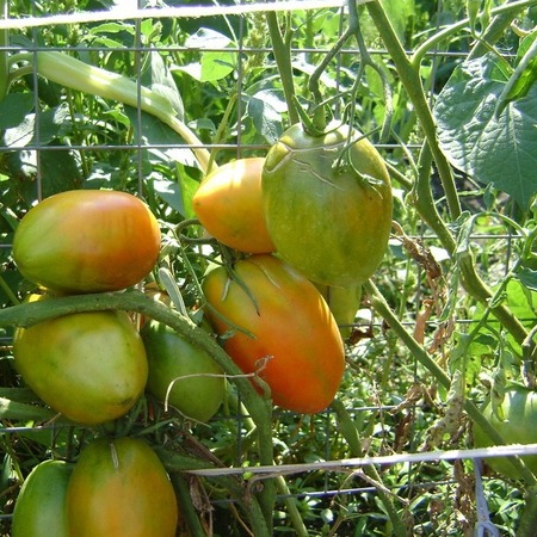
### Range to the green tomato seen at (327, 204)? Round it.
81 cm

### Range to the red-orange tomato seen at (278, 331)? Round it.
89 cm

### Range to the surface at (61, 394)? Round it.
86 cm

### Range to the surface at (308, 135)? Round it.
83 cm

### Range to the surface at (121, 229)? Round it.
86 cm

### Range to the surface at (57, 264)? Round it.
86 cm

